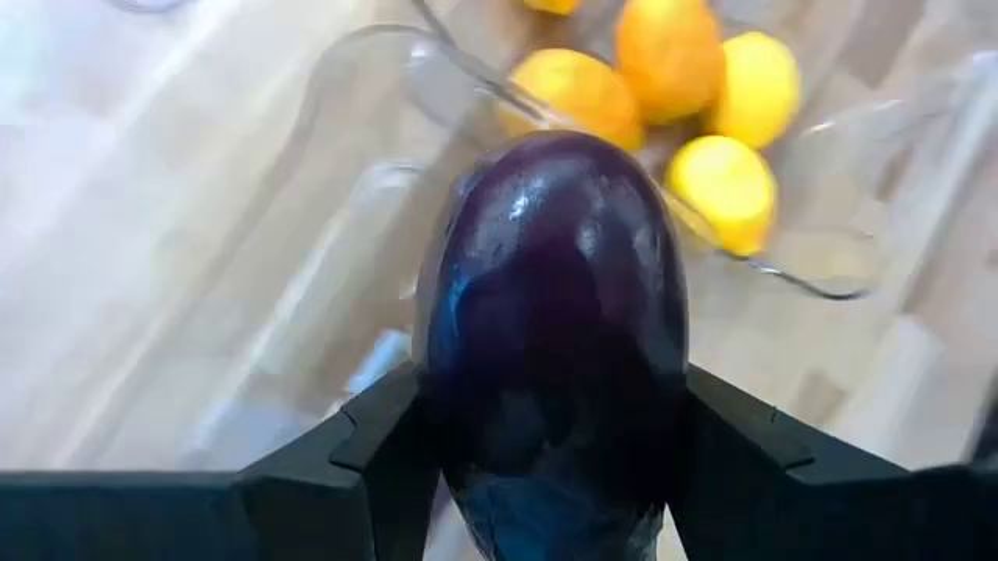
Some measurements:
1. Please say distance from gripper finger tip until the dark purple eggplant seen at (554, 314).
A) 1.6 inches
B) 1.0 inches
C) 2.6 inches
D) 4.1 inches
A
